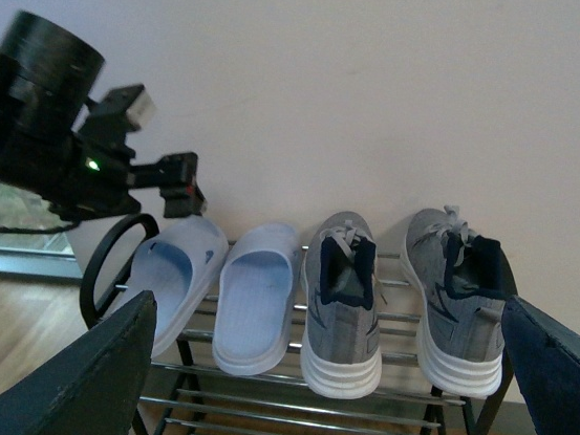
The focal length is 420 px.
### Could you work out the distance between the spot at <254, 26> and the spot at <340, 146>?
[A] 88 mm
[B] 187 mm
[B]

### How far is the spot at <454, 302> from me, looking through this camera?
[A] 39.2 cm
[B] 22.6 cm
[A]

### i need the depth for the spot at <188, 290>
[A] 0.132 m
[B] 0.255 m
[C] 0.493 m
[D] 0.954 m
[C]

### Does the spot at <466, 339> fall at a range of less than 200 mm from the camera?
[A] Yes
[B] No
[B]

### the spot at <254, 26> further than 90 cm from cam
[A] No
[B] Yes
[A]

